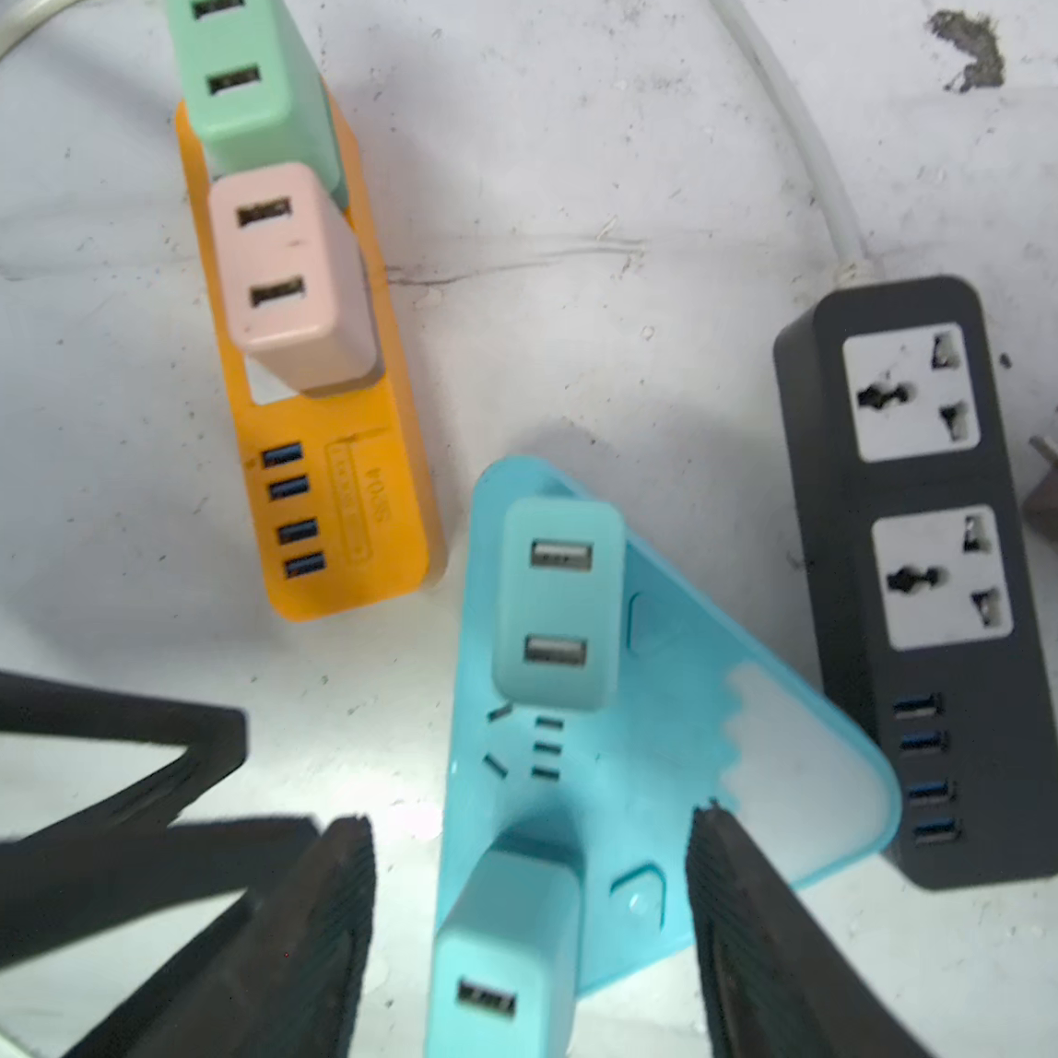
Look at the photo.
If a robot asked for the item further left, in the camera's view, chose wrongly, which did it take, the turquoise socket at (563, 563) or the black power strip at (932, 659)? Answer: The black power strip.
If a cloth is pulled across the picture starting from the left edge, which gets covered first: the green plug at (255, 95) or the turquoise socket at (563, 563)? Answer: The green plug.
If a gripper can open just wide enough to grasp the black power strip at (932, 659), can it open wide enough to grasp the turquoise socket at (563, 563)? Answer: Yes.
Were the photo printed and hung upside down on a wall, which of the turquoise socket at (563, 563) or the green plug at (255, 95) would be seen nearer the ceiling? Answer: The turquoise socket.
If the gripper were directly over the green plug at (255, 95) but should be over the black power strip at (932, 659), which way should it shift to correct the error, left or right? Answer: Right.
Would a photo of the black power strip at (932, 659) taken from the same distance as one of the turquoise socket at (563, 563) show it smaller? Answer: No.
